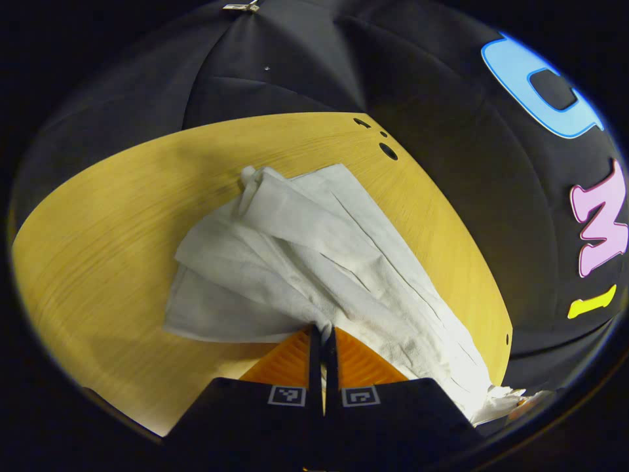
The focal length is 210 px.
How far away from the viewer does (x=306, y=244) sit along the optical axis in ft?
0.522

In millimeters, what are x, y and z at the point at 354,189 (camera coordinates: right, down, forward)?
(46, -62, 238)

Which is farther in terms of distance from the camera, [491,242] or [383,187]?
[491,242]

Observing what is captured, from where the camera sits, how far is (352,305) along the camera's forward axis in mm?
150

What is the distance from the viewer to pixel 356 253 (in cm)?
18.4

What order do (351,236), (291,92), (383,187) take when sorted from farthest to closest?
(291,92)
(383,187)
(351,236)

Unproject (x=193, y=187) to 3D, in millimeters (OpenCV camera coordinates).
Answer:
(-93, -42, 138)

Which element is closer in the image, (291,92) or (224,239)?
(224,239)

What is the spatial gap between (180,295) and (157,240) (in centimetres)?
4.3

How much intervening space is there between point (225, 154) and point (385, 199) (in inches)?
8.34

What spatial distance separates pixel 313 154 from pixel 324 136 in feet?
0.221

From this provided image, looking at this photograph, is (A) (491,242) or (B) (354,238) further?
(A) (491,242)

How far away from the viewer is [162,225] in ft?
0.376

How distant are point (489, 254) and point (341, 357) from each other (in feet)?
2.159

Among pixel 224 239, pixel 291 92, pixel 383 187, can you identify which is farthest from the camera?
pixel 291 92

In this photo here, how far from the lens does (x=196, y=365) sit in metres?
0.090

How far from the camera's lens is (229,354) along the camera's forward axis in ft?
0.344

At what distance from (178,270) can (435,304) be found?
0.269 m

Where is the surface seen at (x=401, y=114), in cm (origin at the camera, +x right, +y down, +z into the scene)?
(20.9, -34.2, 40.3)

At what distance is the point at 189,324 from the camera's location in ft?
0.326

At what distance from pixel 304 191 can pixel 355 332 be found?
0.479ft

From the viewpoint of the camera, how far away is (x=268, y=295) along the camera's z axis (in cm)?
12.7

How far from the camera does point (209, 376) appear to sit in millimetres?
89
